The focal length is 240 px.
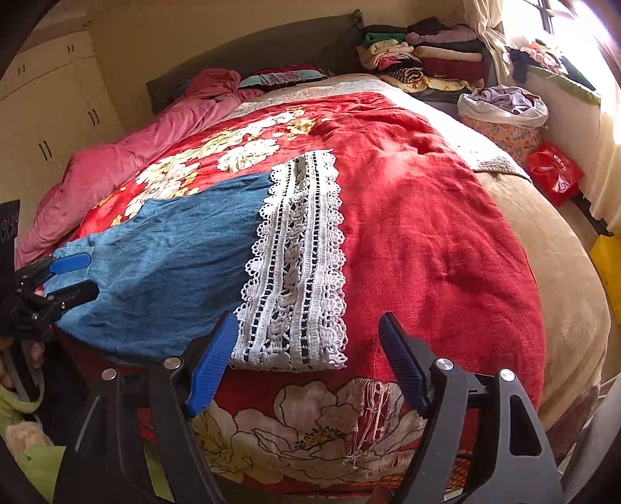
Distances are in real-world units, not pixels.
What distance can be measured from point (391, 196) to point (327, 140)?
0.152 meters

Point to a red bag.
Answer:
(555,170)

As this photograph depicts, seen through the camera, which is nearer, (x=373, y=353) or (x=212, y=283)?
(x=373, y=353)

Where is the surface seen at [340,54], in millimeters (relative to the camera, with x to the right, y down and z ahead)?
(268, -1645, 1424)

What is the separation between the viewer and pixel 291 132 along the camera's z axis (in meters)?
0.395

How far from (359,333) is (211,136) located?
2.134ft

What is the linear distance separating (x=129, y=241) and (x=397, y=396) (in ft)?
1.085

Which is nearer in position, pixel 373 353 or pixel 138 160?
pixel 373 353

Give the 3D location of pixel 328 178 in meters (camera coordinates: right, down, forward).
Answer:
(0.018, -0.068, 0.204)

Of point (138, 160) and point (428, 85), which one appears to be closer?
point (138, 160)

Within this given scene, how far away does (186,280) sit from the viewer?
0.179m

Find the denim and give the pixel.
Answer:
(167, 264)

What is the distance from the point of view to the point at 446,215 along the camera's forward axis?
174 mm

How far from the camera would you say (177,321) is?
6.06 inches

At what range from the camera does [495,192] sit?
0.191 metres

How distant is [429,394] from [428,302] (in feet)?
0.263

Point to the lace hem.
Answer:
[299,264]

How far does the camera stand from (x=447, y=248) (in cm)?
15.1

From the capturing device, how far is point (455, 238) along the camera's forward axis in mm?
154

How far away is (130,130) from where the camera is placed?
2032 millimetres
